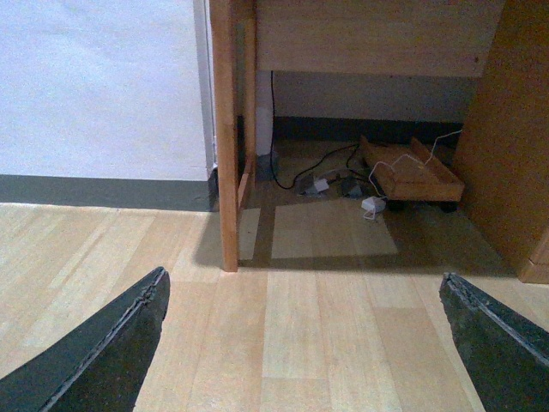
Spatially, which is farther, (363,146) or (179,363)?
(363,146)

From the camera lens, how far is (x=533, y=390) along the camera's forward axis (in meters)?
0.070

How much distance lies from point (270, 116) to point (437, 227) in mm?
665

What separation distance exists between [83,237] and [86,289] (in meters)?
0.231

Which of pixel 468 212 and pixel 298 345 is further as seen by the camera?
pixel 468 212

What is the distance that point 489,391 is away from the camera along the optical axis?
8.1 cm

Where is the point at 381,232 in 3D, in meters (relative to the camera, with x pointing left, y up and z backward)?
(-0.317, -0.063, -1.014)

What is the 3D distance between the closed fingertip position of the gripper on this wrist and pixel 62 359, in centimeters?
6.2

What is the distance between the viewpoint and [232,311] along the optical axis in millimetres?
751

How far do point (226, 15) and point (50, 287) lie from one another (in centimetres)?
72.0

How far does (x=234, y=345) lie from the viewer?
2.221ft

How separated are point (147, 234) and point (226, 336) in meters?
0.435

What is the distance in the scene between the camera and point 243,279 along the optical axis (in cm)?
83.5

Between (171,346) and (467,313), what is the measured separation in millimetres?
676

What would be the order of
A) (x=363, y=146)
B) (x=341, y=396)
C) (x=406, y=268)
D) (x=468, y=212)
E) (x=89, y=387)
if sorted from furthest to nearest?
1. (x=363, y=146)
2. (x=468, y=212)
3. (x=406, y=268)
4. (x=341, y=396)
5. (x=89, y=387)

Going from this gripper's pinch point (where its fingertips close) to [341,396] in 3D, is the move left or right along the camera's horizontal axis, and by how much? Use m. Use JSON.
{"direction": "right", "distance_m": 0.108}

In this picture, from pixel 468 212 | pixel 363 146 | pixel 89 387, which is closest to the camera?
pixel 89 387

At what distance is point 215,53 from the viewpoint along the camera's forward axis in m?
0.612

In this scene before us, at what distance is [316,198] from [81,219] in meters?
0.752

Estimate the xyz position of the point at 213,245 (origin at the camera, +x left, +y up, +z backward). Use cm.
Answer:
(16.8, -9.6, -94.3)

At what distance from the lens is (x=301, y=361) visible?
0.650m

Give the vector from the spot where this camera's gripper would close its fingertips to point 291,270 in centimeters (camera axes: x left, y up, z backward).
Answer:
(-3.4, -13.0, -76.4)

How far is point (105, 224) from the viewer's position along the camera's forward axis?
1.029m

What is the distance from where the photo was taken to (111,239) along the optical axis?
0.966 m

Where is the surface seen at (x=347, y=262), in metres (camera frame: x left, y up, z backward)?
(-0.194, -0.135, -0.902)

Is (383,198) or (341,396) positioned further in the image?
(383,198)

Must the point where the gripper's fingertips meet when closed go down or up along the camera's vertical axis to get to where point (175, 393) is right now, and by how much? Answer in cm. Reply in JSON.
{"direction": "down", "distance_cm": 29.4}
